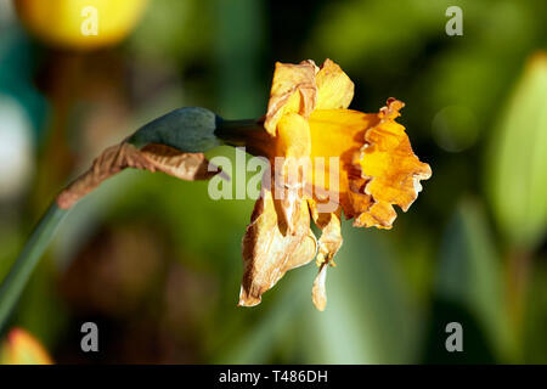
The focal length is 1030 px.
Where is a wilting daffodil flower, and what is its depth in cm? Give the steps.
Pixel: (287, 180)
Edge pixels: (75, 180), (429, 173)
Size in the image = √((429 - 75)² + (180 - 173)²) = 354 px
Real size ≈ 8.8 cm
Depth = focal length × real size / size in the image = 1030 × 8.8 / 354 = 25.6 cm
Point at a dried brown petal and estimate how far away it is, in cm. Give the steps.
Pixel: (272, 247)
Edge pixels: (249, 305), (300, 201)
Size in the image = √((300 - 249)² + (305 - 201)²) = 116 px
Real size ≈ 2.8 cm
Depth = focal length × real size / size in the image = 1030 × 2.8 / 116 = 24.9 cm
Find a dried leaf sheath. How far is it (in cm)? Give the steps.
Pixel: (137, 162)
Edge pixels: (57, 196), (203, 156)
Size in the image = √((203 - 57)² + (196 - 156)²) = 151 px
Real size ≈ 3.7 cm
Depth = focal length × real size / size in the image = 1030 × 3.7 / 151 = 25.2 cm
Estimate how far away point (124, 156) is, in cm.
25.4
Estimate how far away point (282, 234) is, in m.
0.252
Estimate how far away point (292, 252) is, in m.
0.257
